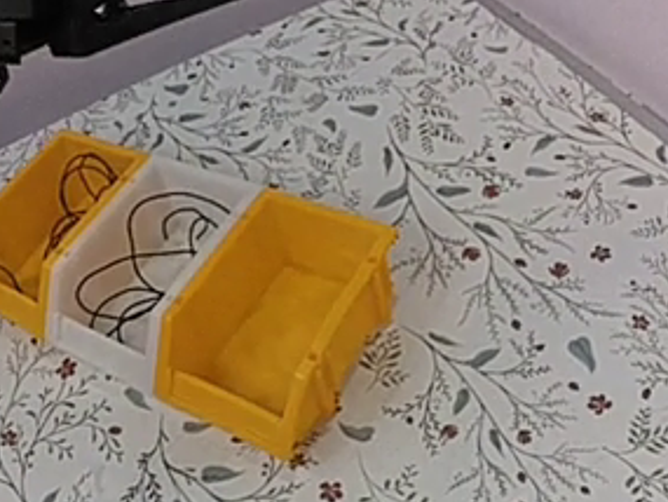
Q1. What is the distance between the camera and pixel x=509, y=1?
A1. Maybe 904 millimeters.

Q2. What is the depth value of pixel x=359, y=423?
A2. Somewhere near 570 millimeters.

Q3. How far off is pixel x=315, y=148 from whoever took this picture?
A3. Estimated at 775 millimeters.

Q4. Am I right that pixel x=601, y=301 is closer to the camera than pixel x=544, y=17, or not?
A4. Yes.

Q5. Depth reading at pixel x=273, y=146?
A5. It's about 785 millimeters away.

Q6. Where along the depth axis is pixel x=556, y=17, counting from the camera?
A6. Its depth is about 833 millimeters.

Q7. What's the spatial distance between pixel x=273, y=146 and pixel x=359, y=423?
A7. It's about 323 millimeters.

